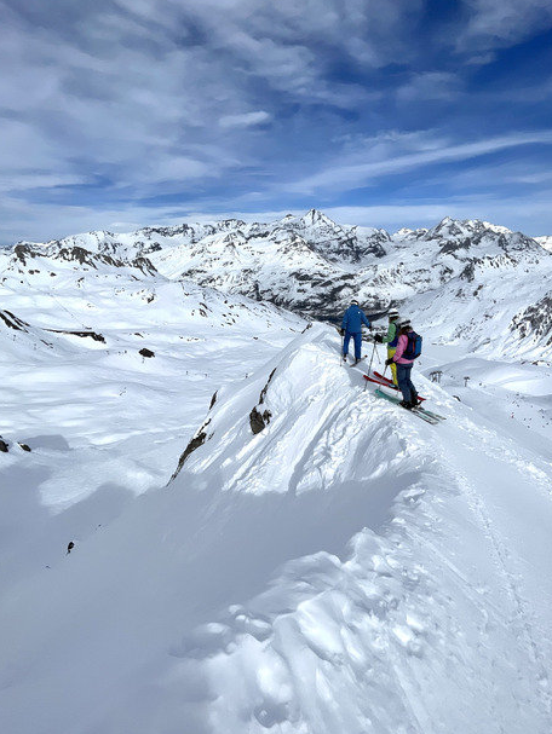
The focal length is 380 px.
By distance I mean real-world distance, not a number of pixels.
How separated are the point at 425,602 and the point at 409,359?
669 cm

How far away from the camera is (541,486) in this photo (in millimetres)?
8115

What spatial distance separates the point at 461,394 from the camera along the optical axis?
76.3 feet

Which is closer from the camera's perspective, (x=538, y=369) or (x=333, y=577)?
(x=333, y=577)

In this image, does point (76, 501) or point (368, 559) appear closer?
point (368, 559)

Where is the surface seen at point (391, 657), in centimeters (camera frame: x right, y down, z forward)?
(104, 260, 342)

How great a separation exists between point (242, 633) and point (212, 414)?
1234cm

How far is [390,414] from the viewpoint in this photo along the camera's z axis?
9163mm

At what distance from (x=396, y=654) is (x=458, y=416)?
8.74 meters

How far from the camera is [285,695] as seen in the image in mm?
2834

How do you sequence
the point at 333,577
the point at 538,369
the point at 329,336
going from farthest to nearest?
1. the point at 538,369
2. the point at 329,336
3. the point at 333,577

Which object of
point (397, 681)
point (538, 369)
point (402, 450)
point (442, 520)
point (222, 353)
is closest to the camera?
point (397, 681)

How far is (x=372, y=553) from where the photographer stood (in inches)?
175

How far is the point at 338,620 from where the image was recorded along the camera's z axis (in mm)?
3451

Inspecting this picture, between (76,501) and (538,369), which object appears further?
(538,369)

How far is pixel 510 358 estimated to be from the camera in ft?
241

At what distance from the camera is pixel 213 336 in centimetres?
6866

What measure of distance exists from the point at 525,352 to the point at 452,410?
74168 mm

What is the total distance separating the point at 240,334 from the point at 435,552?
7445 centimetres

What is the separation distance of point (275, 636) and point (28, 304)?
86.3 meters

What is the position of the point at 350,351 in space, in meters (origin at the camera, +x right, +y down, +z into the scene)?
(2.56, -0.53, 13.14)

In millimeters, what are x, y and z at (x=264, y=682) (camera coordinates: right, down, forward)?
(-85, 2371, 2869)

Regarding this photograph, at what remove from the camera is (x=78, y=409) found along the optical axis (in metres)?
24.1
